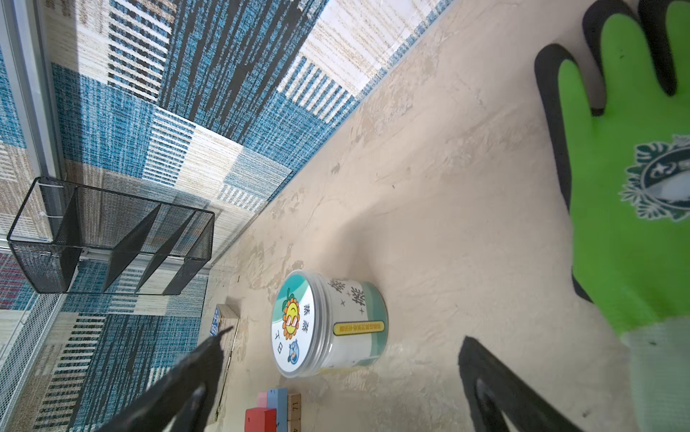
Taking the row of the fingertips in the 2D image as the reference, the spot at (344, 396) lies below it.
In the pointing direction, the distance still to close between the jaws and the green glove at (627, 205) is 5.0 centimetres.
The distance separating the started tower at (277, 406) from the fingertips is 28.3 centimetres.
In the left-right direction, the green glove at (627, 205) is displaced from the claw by 14.9 centimetres right.
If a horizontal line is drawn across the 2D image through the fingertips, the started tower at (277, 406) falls below it.
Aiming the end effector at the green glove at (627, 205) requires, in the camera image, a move up.
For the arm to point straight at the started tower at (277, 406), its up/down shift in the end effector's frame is 24.9 centimetres down.
